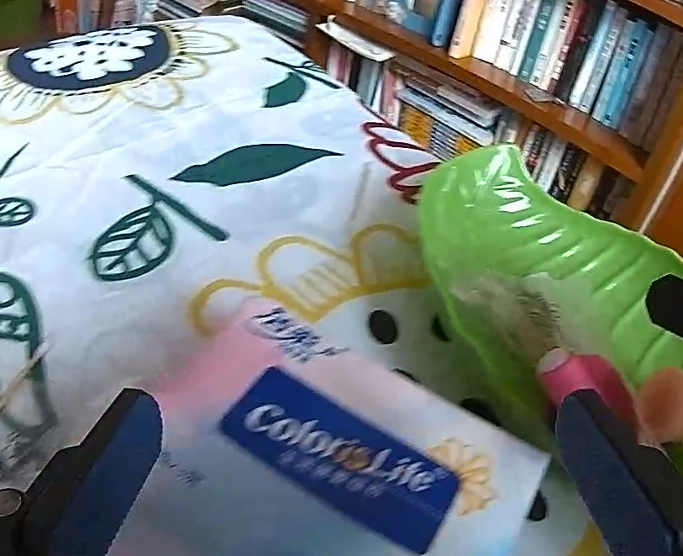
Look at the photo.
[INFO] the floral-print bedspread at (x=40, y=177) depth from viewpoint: 280 mm
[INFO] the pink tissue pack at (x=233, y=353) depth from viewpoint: 167 mm
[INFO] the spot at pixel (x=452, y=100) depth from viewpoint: 952 mm
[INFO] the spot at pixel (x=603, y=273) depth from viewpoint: 285 mm
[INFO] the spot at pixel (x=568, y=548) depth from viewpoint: 181 mm
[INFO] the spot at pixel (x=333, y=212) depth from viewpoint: 302 mm
